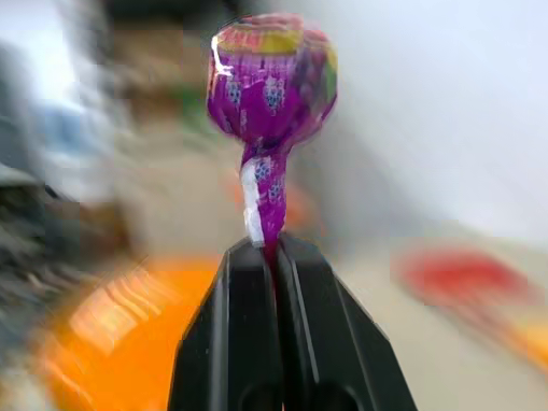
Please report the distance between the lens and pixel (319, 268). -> Approximately 8.0 cm.
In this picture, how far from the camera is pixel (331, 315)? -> Approximately 6.8 cm.
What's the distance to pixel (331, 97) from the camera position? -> Approximately 10.4 cm.
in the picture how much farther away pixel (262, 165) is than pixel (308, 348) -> Approximately 3.6 cm.
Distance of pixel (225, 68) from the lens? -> Approximately 9.7 cm.
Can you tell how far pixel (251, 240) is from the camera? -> Approximately 9.8 cm.
